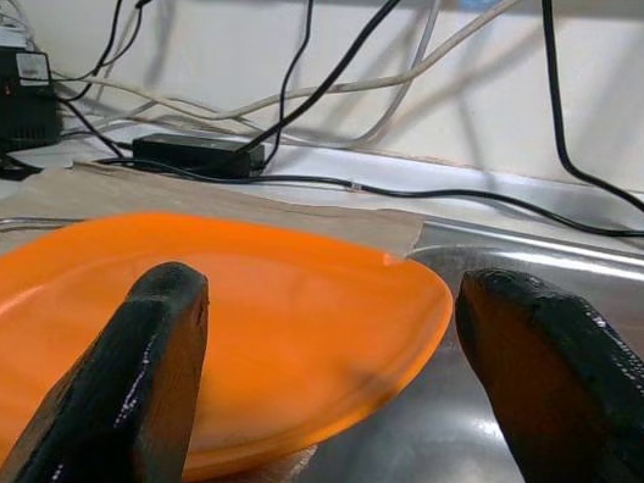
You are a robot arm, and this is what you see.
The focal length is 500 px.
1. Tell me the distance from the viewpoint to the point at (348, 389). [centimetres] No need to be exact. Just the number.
17
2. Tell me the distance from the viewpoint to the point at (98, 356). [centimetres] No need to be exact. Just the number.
7
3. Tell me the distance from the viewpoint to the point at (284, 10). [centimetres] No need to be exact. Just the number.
49
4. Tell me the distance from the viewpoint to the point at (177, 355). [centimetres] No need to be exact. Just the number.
8
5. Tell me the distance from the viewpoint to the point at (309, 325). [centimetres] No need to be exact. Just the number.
22
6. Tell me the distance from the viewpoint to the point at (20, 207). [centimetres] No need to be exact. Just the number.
36
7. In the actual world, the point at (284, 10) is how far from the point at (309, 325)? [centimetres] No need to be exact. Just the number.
39
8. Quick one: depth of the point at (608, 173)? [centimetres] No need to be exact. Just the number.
46
